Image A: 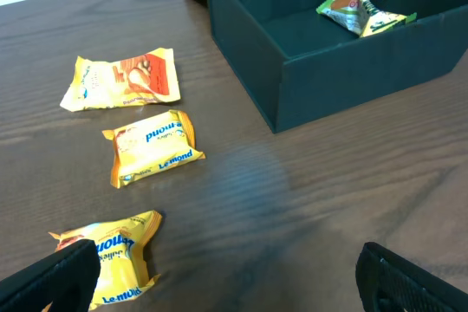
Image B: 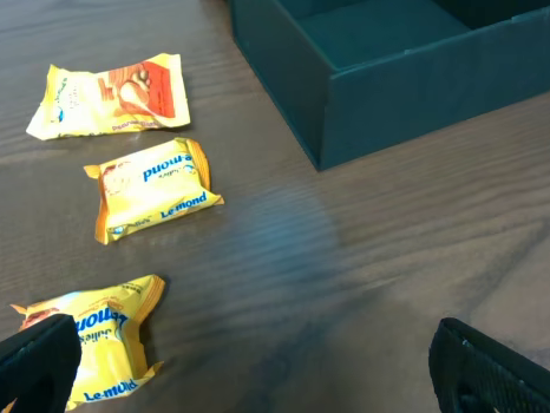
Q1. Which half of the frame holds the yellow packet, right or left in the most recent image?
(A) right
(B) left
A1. B

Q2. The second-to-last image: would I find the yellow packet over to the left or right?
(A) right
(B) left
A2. A

